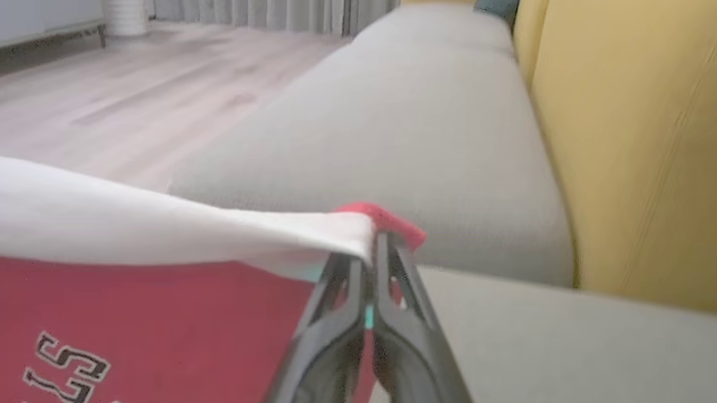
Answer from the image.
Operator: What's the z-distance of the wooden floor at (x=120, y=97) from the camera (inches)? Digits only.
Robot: 83.5
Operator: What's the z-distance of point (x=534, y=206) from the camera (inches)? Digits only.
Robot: 25.3
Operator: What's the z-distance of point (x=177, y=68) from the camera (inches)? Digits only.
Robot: 103.0
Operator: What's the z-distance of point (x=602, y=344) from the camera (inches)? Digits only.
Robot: 14.6
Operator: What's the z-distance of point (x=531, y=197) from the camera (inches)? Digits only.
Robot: 25.9
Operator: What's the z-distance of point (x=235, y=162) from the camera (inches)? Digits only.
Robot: 27.8
